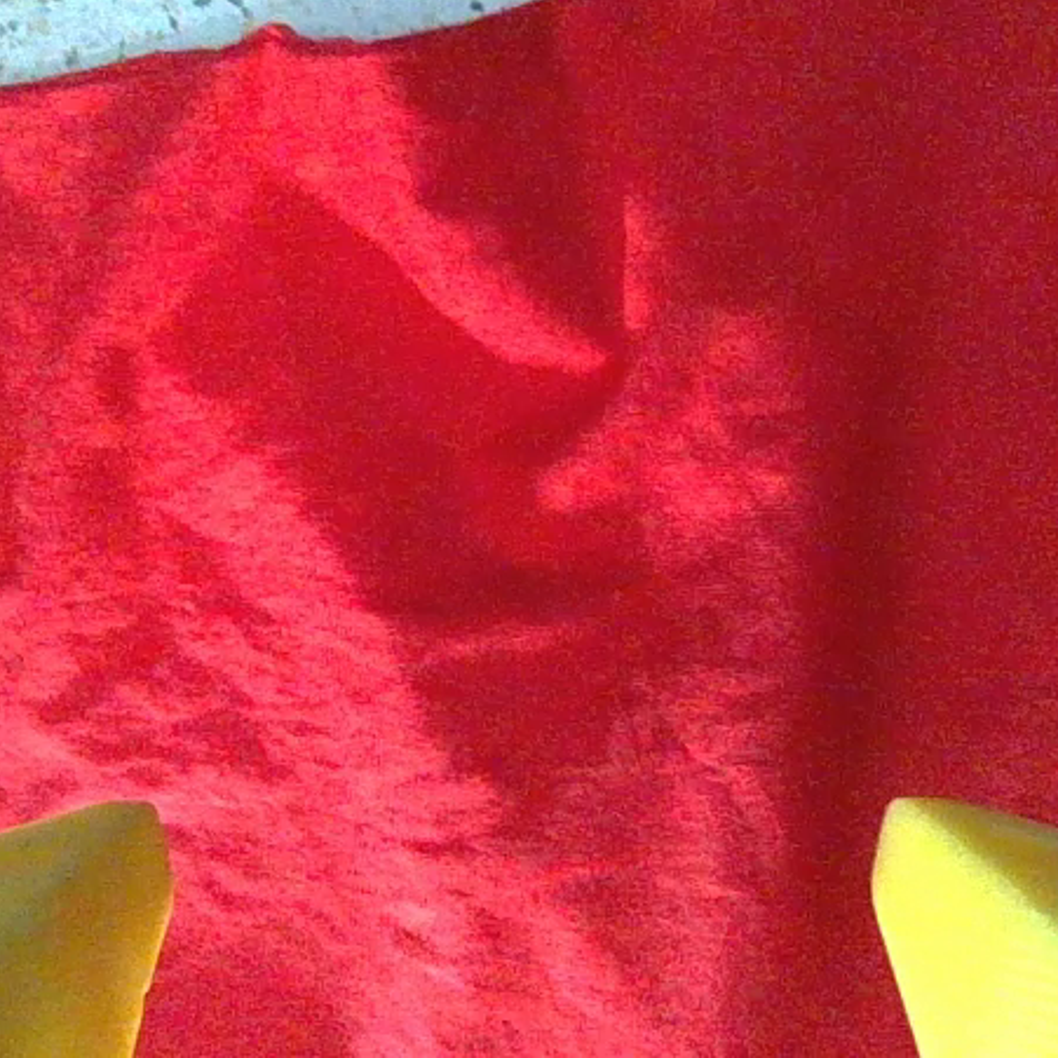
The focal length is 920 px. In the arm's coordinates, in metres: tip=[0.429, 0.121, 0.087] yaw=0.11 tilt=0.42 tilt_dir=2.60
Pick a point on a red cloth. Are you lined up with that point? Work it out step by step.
Red cloth: pixel (540, 458)
Where the gripper would land: (652, 625)
Offset right in the picture ≈ -0.019 m
Offset up in the picture ≈ 0.027 m
Picture right, in the arm's axes = (cos(yaw), sin(yaw)) = (cos(0.11), sin(0.11)) = (0.994, 0.110)
Picture up, in the arm's axes = (-sin(yaw), cos(yaw)) = (-0.110, 0.994)
Move = offset right × picture right + offset up × picture up = -0.019 × (0.994, 0.110) + 0.027 × (-0.110, 0.994) = (-0.022, 0.025) m
Target = tip + move = (0.429, 0.121) + (-0.022, 0.025) = (0.407, 0.146) m
Length of the move = √((-0.022)² + 0.025²) = 0.033 m
Lined up (within 0.02 m)? 0.033 ≥ 0.02, so no
